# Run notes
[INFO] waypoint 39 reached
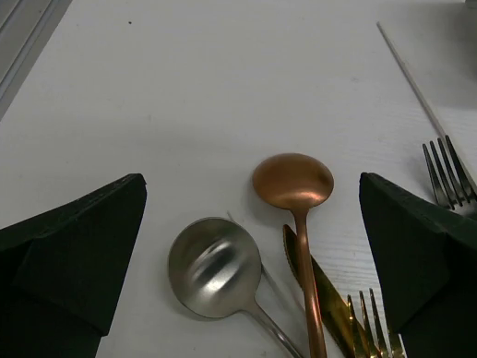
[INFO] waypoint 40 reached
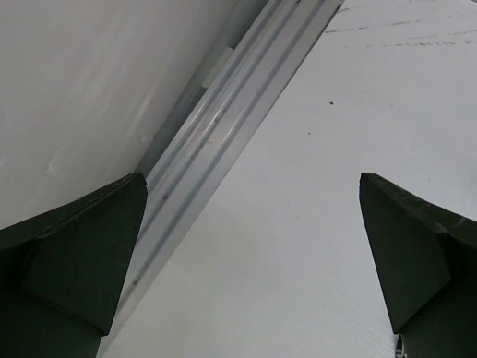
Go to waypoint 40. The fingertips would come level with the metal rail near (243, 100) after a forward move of 27 cm.
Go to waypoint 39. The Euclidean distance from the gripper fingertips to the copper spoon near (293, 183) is 7 cm.
